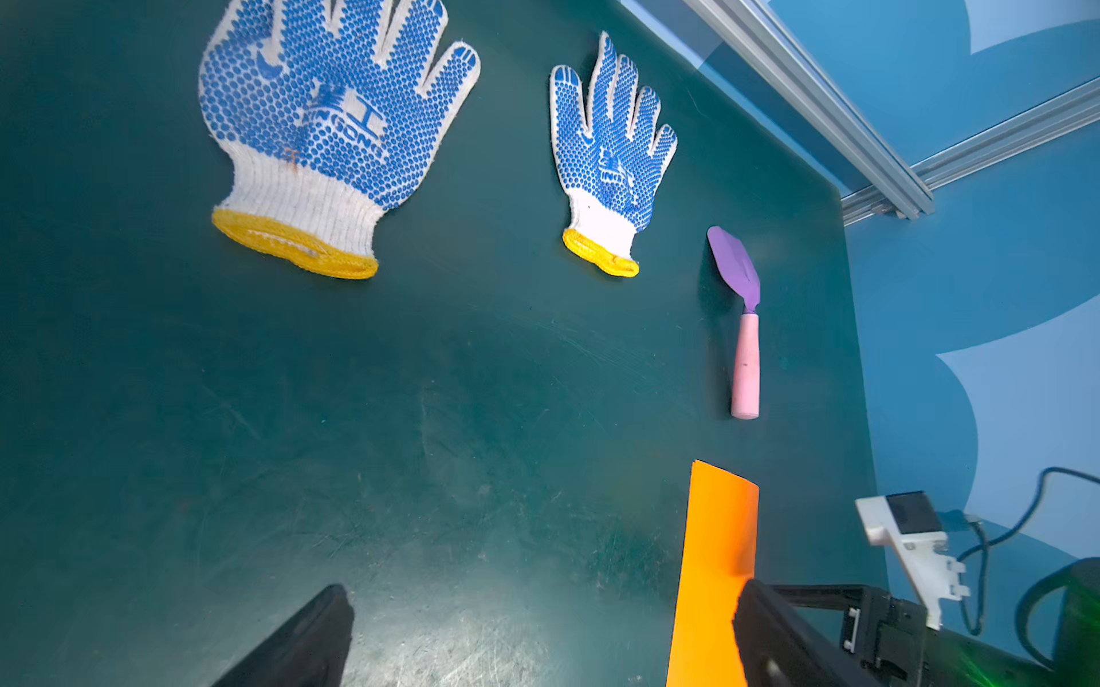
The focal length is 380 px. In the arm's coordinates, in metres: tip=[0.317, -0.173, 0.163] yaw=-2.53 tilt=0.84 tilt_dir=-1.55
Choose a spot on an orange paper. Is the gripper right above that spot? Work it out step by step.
Orange paper: at (719, 540)
Going straight down, the gripper lands at: (397, 515)
Error right in the picture ≈ 0.293 m
Error up in the picture ≈ -0.044 m
Picture right, in the arm's axes = (cos(yaw), sin(yaw)) = (cos(-2.53), sin(-2.53)) = (-0.819, -0.574)
Picture up, in the arm's axes = (-sin(yaw), cos(yaw)) = (0.574, -0.819)
Move = error right · picture right + error up · picture up = 0.293 · (-0.819, -0.574) + (-0.044) · (0.574, -0.819) = (-0.265, -0.132) m
New position = tip + move = (0.317, -0.173) + (-0.265, -0.132) = (0.052, -0.305) m
Length of the move = √((-0.265)² + (-0.132)²) = 0.296 m
Lined up (within 0.02 m)? 0.296 ≥ 0.02, so no
